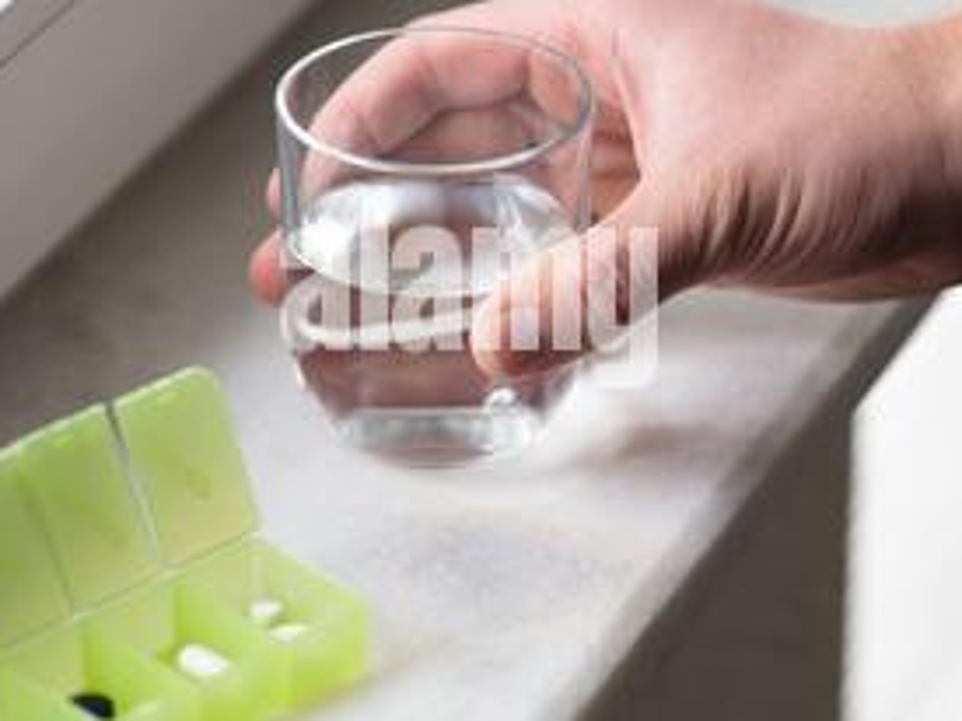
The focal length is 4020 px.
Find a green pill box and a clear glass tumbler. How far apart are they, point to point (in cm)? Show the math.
Green pill box: pixel (138, 589), depth ≈ 86.5 cm
Clear glass tumbler: pixel (425, 229), depth ≈ 91.9 cm
Offset in the image plane ≈ 10.0 cm
Depth offset = 91.9 - 86.5 = 5.4 cm
Straight-line distance = √(offset in the image plane² + depth offset²) = √(10.0² + 5.4²) = 11.4 cm
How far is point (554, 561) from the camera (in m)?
0.900
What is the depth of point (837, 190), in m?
0.915
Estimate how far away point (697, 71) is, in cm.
93.5
